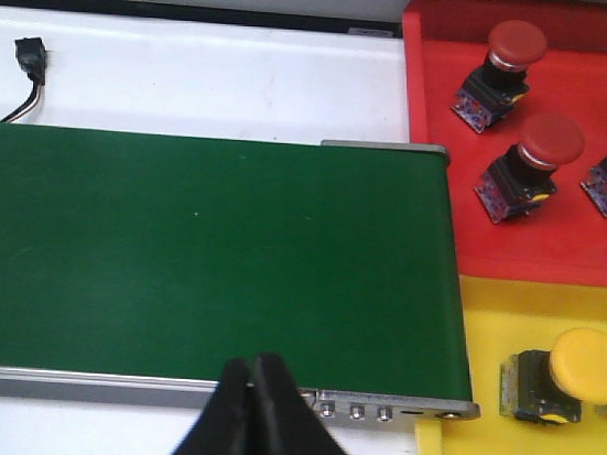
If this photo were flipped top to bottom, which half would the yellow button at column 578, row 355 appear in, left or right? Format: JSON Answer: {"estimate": "right"}
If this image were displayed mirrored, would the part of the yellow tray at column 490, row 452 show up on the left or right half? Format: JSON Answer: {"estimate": "left"}
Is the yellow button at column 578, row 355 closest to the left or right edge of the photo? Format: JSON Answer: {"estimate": "right"}
